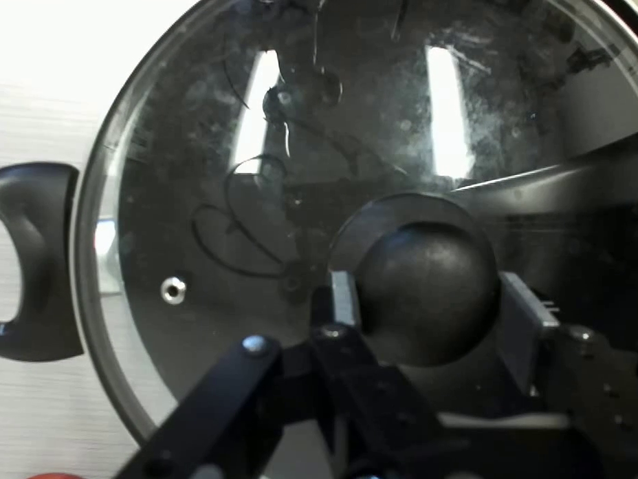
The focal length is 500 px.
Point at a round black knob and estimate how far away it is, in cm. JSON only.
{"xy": [428, 303], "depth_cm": 15.4}
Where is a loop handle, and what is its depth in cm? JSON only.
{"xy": [48, 257], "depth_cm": 20.4}
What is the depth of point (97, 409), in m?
0.33
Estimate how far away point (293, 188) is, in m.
0.20
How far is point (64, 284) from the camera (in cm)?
20.7
